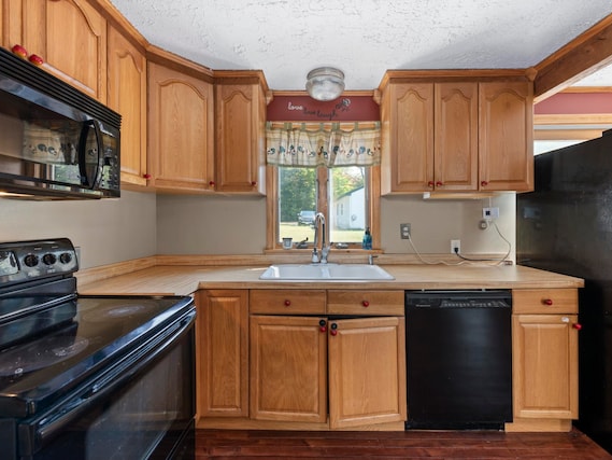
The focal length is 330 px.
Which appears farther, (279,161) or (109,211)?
(279,161)

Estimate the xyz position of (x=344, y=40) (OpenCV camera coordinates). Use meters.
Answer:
(0.21, -1.02, 1.80)

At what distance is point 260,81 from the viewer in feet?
7.25

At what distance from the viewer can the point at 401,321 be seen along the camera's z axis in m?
1.79

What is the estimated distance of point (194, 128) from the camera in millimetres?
2067

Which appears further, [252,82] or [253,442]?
[252,82]

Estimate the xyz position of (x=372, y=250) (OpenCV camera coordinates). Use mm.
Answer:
(498, 152, 2473)

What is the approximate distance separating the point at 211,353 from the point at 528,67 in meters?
2.59

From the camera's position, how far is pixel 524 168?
6.94ft

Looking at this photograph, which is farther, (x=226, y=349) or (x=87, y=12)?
(x=226, y=349)

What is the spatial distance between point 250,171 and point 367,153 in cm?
88

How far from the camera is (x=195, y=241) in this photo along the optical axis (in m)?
2.50

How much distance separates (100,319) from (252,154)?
53.3 inches

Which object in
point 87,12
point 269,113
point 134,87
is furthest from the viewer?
point 269,113

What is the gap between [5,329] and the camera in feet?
3.39

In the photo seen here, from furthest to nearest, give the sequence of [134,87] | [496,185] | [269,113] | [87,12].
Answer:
[269,113], [496,185], [134,87], [87,12]

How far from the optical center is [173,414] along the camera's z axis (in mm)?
1173

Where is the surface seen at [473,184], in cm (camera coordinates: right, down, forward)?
(108, -29, 213)

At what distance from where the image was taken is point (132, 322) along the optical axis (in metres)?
1.07

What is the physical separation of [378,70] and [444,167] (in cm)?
76

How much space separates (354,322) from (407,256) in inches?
35.2

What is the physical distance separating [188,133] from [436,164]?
1571mm

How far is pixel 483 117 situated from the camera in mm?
2125
